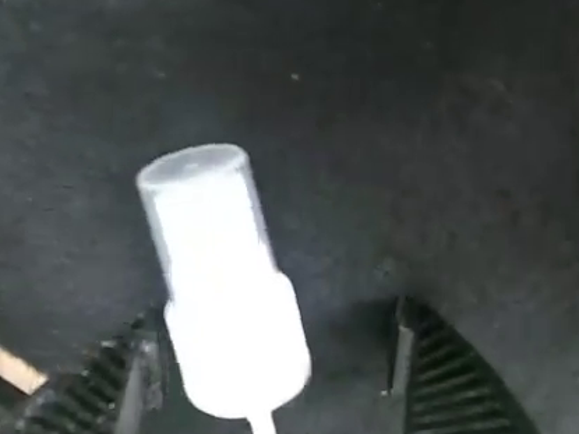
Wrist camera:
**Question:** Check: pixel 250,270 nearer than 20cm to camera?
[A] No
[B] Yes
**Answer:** B

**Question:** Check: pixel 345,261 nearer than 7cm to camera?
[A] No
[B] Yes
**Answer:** A

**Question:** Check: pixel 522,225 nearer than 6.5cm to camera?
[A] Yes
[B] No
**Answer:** B

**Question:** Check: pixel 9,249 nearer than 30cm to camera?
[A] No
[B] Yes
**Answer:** B

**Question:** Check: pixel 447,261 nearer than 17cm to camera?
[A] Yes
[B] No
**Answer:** A

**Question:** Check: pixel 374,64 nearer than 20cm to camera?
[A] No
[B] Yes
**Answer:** B

